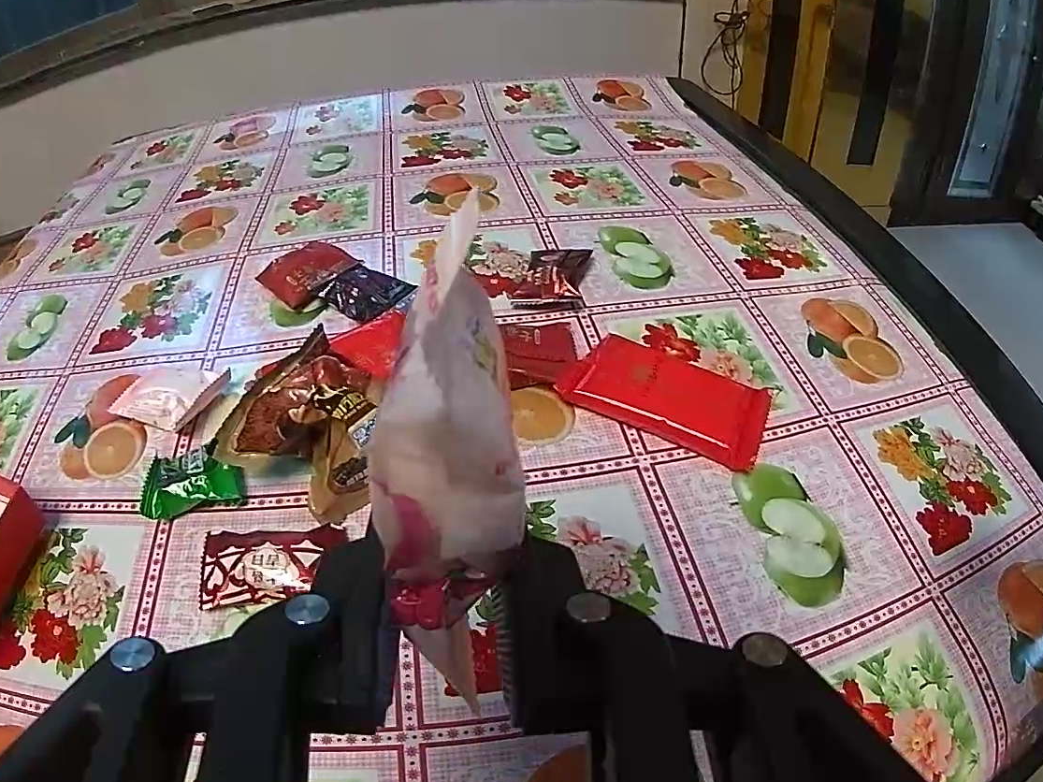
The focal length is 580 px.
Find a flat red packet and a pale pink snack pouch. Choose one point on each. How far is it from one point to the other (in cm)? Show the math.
Flat red packet: pixel (667, 397), depth ≈ 29.0 cm
Pale pink snack pouch: pixel (447, 429), depth ≈ 7.8 cm
Difference in the image plane ≈ 11.9 cm
Depth difference = 29.0 - 7.8 = 21.2 cm
Distance = √(difference in the image plane² + depth difference²) = √(11.9² + 21.2²) = 24.3 cm
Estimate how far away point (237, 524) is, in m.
0.263
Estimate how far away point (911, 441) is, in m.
0.257
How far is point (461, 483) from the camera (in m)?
0.080
